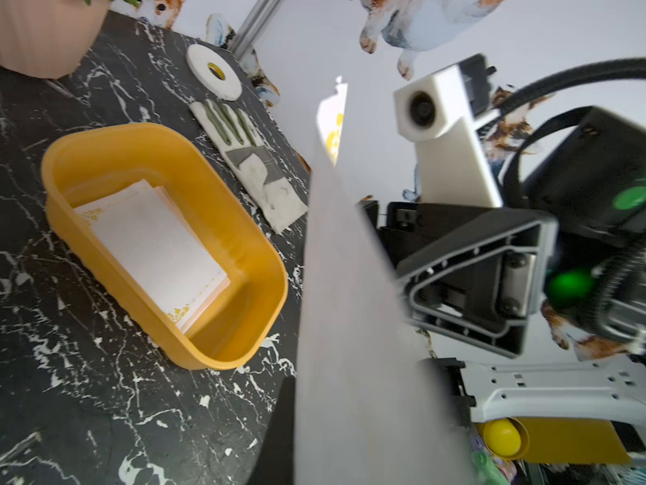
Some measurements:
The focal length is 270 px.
Weighing the surface at (14, 414) against the surface at (246, 83) for camera distance, the nearer is the surface at (14, 414).
The camera is separated from the surface at (136, 209) by 0.266 meters.
Relative to the camera, the surface at (377, 45) sits at a depth of 0.576 meters.
